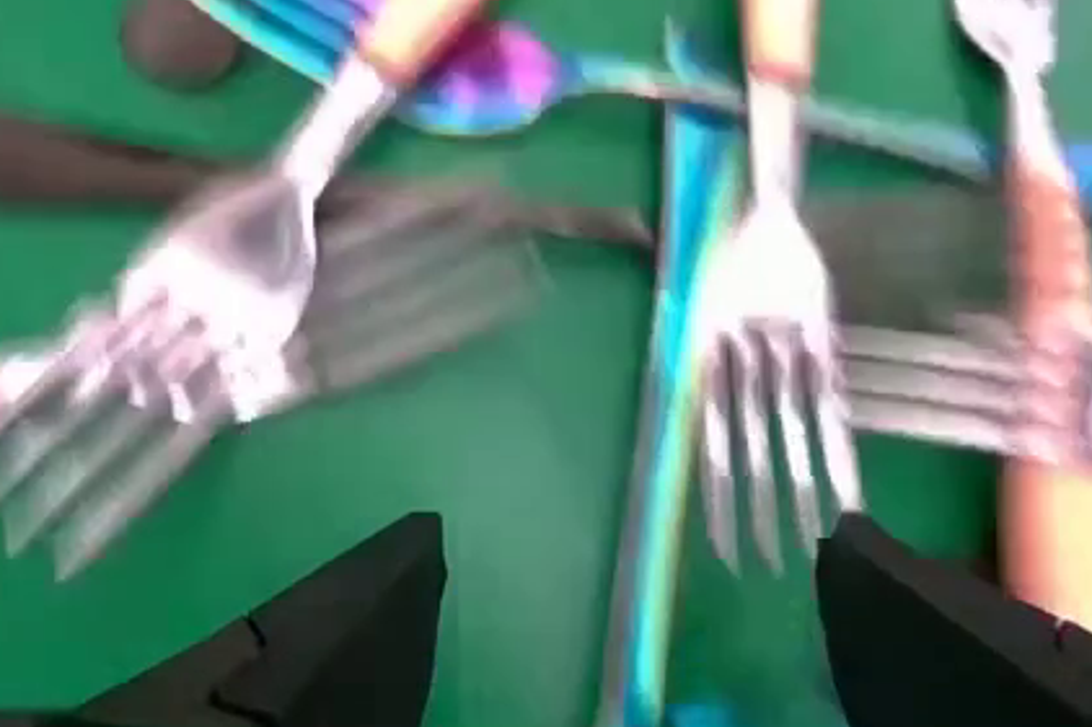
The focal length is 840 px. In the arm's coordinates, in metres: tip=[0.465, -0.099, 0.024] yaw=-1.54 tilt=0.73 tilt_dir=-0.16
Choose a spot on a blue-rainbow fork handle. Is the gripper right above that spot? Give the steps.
Blue-rainbow fork handle: at (650, 596)
Going straight down, the gripper lands at: (572, 590)
Gap right in the image ≈ 0.014 m
Gap up in the image ≈ -0.001 m
Image right, in the arm's axes = (cos(yaw), sin(yaw)) = (cos(-1.54), sin(-1.54)) = (0.031, -1.000)
Image up, in the arm's axes = (-sin(yaw), cos(yaw)) = (1.000, 0.031)
Move = gap right × image right + gap up × image up = 0.014 × (0.031, -1.000) + (-0.001) × (1.000, 0.031) = (-0.001, -0.014) m
New position = tip + move = (0.465, -0.099) + (-0.001, -0.014) = (0.464, -0.113) m
Distance to move = √((-0.001)² + (-0.014)²) = 0.014 m
Lined up (within 0.02 m)? 0.014 < 0.02, so yes
